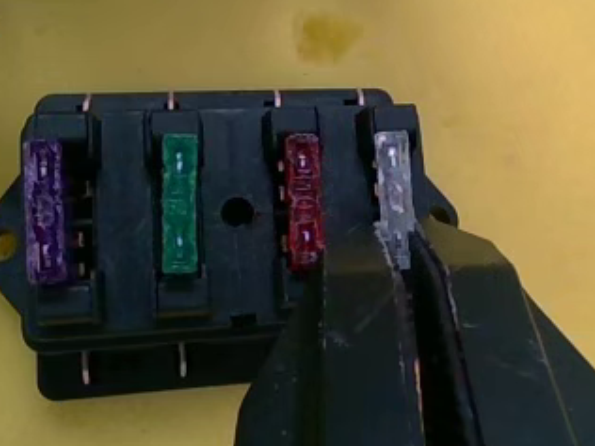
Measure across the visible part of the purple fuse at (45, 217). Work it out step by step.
Actual size ~ 2.3 cm
Edges: (42, 139), (48, 284)
Size in pixels = sqrt((48 - 42)**2 + (284 - 139)**2) = 145 px
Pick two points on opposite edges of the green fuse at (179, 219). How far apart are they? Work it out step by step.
Actual size ~ 2.3 cm
Edges: (179, 134), (179, 275)
Size in pixels = 275 - 134 = 141 px
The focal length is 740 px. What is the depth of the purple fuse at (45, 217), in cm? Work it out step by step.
Depth = focal length * actual size / size in pixels = 740 * 2.3 / 145 = 11.7 cm
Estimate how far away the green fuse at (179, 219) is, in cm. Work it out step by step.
Depth = focal length * actual size / size in pixels = 740 * 2.3 / 141 = 12.1 cm
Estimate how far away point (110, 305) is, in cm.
11.9
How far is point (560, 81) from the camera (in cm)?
16.0
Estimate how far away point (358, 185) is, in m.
0.12
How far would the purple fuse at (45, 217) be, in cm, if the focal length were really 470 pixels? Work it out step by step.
Depth = focal length * actual size / size in pixels = 470 * 2.3 / 145 = 7.5 cm
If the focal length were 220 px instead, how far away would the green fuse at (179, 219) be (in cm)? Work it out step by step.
Depth = focal length * actual size / size in pixels = 220 * 2.3 / 141 = 3.6 cm
